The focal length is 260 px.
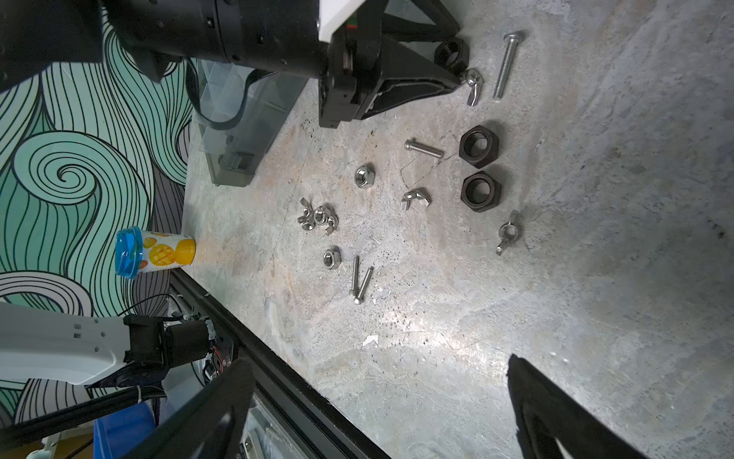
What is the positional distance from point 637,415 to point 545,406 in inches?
4.34

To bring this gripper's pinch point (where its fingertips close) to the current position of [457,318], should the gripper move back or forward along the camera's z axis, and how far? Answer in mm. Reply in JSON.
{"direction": "forward", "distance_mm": 99}

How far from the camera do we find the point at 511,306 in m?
0.172

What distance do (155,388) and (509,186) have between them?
2.952 feet

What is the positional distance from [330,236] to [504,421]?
210mm

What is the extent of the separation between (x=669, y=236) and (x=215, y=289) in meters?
0.587

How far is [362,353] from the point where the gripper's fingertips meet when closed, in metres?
0.170

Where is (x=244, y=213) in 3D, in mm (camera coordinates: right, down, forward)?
(-215, -21, 431)

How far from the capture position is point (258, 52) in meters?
0.152

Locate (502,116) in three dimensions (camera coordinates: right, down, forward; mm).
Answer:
(91, -72, 180)

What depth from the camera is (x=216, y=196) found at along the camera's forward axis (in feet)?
1.672

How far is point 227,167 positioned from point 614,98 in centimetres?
41.4

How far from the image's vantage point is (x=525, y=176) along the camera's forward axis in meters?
0.170

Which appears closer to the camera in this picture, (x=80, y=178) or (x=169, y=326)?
(x=169, y=326)

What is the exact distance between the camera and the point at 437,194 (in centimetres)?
20.9

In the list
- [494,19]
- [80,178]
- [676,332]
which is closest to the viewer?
[676,332]

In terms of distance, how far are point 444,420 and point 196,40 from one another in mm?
285

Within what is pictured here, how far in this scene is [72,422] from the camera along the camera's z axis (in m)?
0.546

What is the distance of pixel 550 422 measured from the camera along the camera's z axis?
0.074m

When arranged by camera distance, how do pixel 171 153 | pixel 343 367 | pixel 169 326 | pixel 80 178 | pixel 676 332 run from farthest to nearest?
1. pixel 171 153
2. pixel 80 178
3. pixel 169 326
4. pixel 343 367
5. pixel 676 332

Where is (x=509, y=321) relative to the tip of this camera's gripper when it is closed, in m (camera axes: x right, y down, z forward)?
(0.091, 0.008, 0.077)

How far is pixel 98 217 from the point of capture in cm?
57.3

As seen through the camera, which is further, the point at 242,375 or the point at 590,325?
the point at 590,325

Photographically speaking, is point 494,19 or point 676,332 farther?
point 494,19

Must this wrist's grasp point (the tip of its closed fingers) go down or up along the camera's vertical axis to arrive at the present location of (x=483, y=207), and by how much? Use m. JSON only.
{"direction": "up", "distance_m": 0.063}

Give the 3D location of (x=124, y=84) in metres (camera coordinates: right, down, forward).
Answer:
(-0.552, -0.295, 0.571)

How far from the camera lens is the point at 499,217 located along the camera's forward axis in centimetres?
17.9
